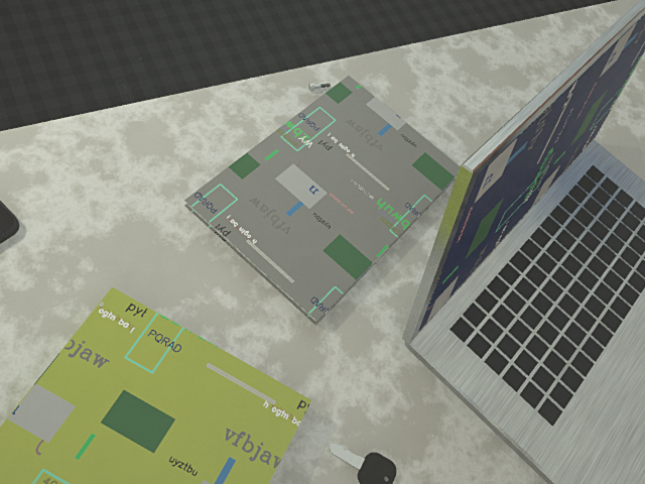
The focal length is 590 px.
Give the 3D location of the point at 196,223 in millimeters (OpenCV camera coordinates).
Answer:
(-106, -16, 497)

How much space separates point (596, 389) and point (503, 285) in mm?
114

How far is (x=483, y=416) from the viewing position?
1.517ft

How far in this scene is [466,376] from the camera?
47.1 centimetres

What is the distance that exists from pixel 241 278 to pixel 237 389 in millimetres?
95

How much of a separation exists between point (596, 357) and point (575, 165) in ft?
0.678

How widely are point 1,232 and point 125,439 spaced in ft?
0.607

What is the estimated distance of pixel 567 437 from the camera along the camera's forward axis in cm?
46.5

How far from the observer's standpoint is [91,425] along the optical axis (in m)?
0.397

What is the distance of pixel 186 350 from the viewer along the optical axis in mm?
432

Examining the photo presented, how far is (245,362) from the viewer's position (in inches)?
17.18

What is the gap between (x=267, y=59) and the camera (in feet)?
5.094

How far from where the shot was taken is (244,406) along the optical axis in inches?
16.60

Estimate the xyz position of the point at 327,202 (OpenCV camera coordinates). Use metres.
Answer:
(0.004, -0.035, 0.521)

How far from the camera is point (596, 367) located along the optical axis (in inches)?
19.64

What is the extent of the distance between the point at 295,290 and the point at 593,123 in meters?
0.321

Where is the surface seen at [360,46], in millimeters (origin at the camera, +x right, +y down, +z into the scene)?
(106, -547, 1647)

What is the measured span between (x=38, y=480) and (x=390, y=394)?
0.819 ft
